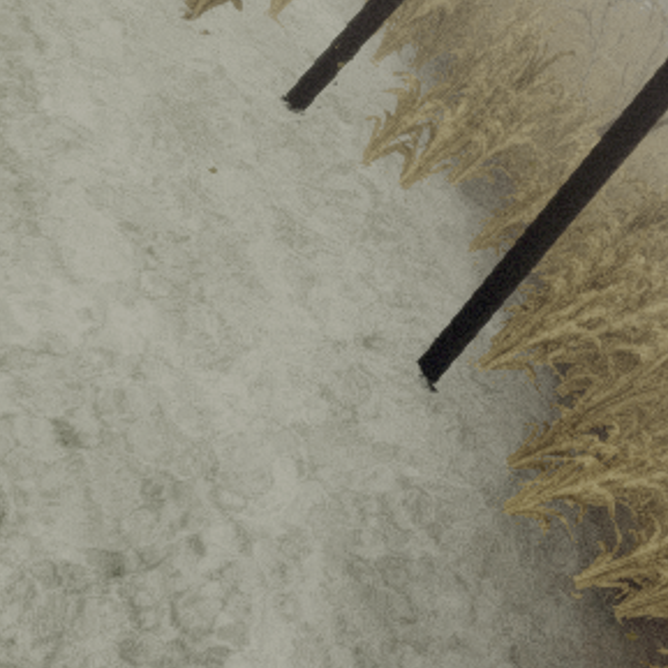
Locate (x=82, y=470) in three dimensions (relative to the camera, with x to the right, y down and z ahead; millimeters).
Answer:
(-1788, 967, 4936)

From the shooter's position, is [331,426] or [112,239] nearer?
[112,239]

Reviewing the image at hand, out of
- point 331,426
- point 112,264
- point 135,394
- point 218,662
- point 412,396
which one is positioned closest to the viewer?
point 218,662

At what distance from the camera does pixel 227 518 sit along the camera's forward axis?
5.50m

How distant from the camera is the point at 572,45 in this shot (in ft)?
53.2

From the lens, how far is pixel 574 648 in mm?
7180

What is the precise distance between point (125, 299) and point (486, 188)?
6913 millimetres

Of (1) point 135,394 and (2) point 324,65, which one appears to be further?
(2) point 324,65

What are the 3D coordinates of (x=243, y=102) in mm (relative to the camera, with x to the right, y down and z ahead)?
(-1123, -2683, 8791)

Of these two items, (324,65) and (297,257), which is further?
(324,65)

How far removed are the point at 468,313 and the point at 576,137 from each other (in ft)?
15.0

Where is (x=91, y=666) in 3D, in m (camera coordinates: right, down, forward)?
(-1.50, 2.06, 4.25)

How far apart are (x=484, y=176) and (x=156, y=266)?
660 centimetres

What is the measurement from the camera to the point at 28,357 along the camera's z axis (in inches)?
203

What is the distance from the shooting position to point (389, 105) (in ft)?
36.3

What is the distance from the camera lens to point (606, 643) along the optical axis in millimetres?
7513

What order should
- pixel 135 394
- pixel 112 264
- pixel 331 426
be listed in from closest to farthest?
pixel 135 394, pixel 112 264, pixel 331 426

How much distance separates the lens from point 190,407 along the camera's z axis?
5.86 meters

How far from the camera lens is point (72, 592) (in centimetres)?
443

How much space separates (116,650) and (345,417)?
3170 millimetres

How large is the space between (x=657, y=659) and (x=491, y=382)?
10.5ft

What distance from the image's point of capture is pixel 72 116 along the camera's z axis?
6840 millimetres

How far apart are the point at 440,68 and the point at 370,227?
16.8 feet
